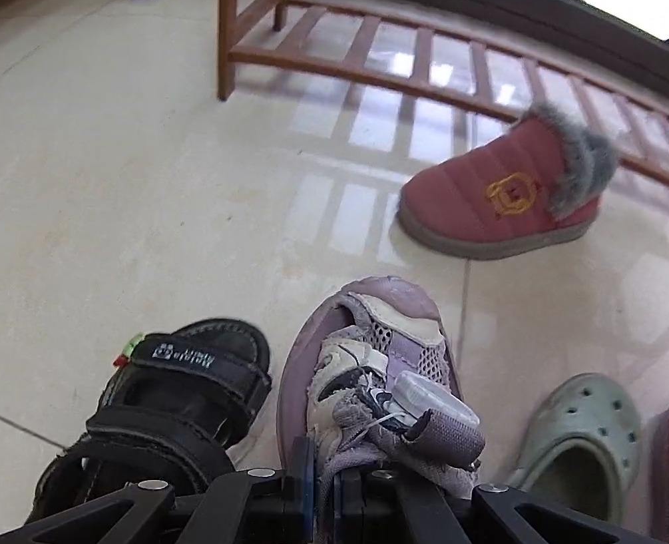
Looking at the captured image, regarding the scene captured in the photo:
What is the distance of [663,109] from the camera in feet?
1.95

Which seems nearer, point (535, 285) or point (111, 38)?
point (535, 285)

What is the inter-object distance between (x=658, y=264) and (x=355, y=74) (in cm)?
35.6

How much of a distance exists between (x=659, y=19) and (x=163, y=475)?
3.369 feet

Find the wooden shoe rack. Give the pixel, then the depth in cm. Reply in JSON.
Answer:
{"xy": [447, 57], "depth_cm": 58.1}

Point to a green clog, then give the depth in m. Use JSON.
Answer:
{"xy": [580, 443], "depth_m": 0.222}

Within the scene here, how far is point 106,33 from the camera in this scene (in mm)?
608

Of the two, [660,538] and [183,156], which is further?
[183,156]

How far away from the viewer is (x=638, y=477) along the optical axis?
0.28 meters

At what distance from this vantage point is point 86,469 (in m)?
0.18

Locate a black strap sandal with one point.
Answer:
(174,417)

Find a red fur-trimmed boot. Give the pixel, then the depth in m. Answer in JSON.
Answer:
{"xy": [507, 190], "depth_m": 0.364}

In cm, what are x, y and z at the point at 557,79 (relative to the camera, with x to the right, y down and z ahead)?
(29.5, -26.4, 58.8)

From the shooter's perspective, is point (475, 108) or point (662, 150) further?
point (662, 150)

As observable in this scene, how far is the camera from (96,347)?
11.50 inches

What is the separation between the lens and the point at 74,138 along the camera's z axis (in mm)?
432

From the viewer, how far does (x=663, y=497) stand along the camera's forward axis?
25.5cm

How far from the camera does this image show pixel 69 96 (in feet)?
1.59

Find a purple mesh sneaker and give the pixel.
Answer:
(374, 370)

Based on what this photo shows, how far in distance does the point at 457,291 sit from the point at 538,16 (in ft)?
2.23

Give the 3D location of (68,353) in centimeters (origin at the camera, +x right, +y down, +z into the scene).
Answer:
(-17.0, 4.9, 28.5)

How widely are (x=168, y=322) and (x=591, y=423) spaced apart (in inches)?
10.62
